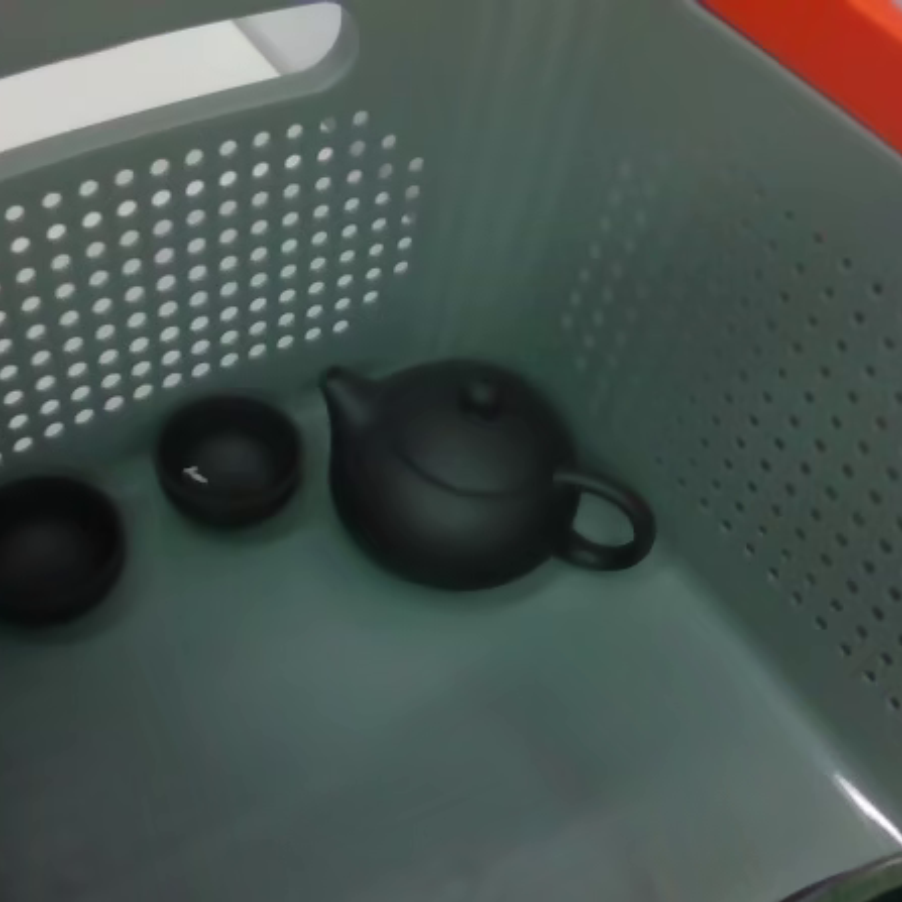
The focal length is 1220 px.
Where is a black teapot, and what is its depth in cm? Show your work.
Position in the image: (471, 505)
Opposite edges: (479, 361), (498, 584)
Apparent size = sqrt((498 - 479)^2 + (584 - 361)^2) = 224 px
True size: about 6.9 cm
Depth = focal length * true size / apparent size = 1220 * 6.9 / 224 = 37.6 cm
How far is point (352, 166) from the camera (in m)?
0.338
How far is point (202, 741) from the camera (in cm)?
34.5
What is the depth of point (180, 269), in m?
0.339
